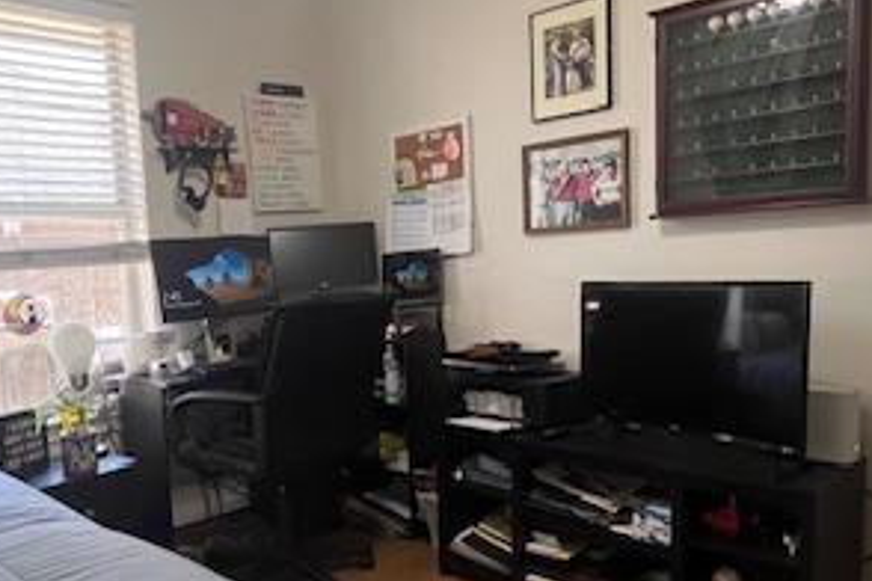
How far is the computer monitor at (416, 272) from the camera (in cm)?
314.1
